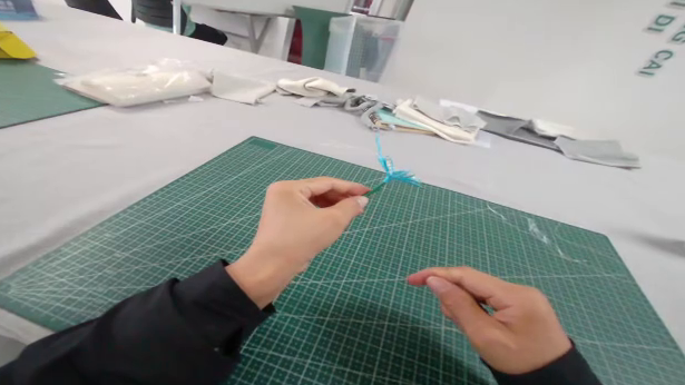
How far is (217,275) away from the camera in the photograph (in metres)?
0.22

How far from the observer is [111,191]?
15.47 inches

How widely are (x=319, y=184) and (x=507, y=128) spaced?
2.966 ft

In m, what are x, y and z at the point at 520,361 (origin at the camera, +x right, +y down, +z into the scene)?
(0.107, 0.135, 0.228)

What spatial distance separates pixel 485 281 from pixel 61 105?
0.74 m

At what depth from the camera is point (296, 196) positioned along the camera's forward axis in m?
0.26

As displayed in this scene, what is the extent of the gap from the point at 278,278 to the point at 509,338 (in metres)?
0.15

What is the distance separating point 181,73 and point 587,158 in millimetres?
1016

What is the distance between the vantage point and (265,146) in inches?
23.23

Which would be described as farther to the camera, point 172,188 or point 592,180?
point 592,180

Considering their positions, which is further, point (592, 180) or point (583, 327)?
point (592, 180)

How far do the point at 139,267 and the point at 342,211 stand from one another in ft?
0.70

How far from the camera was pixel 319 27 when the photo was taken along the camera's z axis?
6.780 ft

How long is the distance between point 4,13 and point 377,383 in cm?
166.9

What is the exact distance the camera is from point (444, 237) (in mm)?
467

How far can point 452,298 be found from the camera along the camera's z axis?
10.33 inches

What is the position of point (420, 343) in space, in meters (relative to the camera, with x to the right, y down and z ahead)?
(0.065, 0.172, 0.314)

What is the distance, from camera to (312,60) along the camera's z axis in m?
2.09

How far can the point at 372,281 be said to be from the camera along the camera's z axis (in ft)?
1.20

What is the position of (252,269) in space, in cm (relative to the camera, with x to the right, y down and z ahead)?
(-6.1, 6.7, 22.7)
